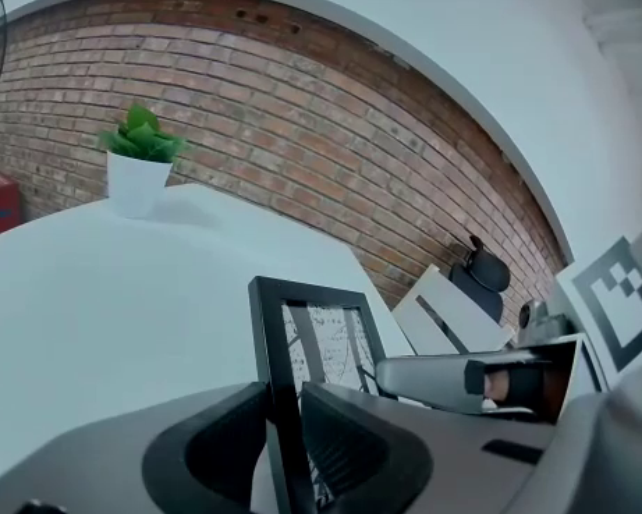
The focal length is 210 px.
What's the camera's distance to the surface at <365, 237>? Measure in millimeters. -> 808 mm
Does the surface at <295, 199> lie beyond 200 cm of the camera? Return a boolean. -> false
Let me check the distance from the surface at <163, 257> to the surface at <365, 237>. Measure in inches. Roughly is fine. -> 27 in
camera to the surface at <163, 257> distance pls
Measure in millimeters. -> 222 mm
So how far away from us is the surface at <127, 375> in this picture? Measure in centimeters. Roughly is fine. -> 9 cm
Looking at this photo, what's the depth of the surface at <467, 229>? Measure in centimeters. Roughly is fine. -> 87 cm
